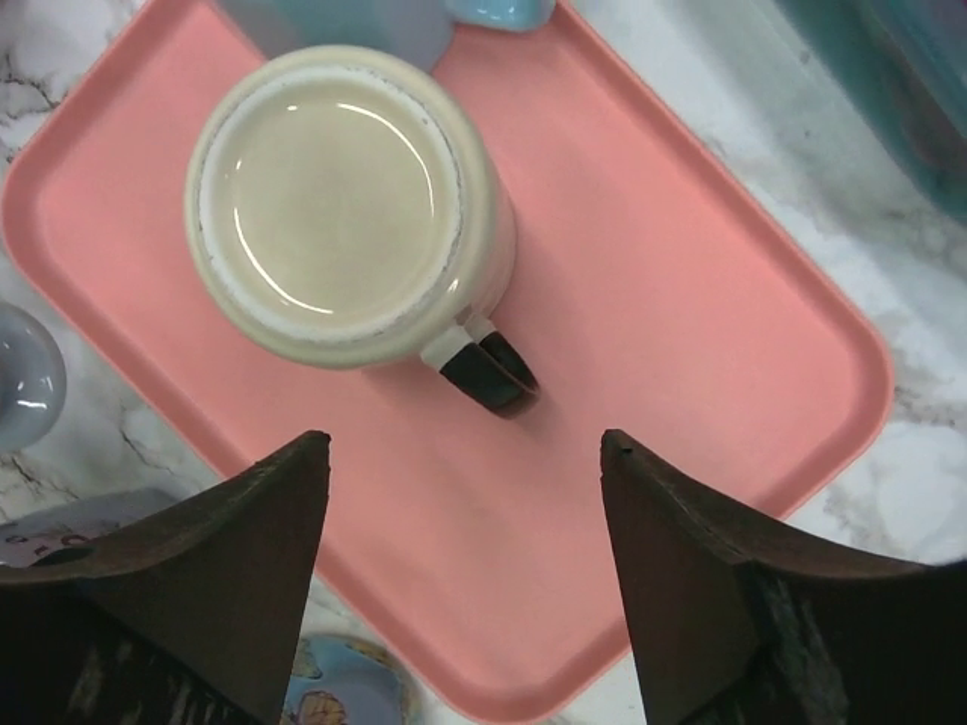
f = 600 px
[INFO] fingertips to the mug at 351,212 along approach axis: 2 inches
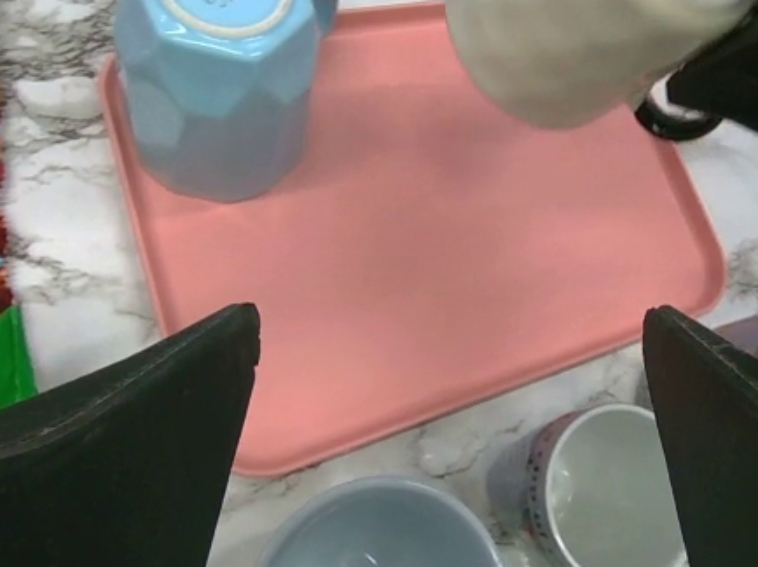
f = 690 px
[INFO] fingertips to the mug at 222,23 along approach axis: 5 inches
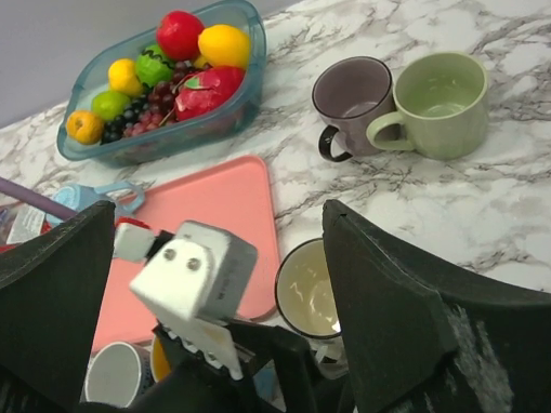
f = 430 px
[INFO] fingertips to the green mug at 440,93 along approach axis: 11 inches
